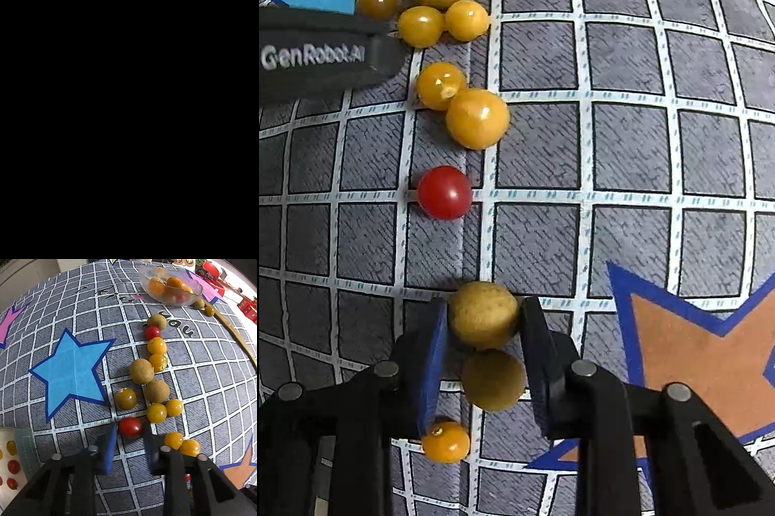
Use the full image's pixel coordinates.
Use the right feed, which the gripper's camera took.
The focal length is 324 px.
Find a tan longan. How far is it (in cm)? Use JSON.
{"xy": [484, 314], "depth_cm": 10.8}
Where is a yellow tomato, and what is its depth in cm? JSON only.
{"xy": [445, 441], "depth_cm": 11.8}
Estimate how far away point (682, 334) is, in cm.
11.0
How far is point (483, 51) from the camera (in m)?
0.130
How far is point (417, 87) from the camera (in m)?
0.124
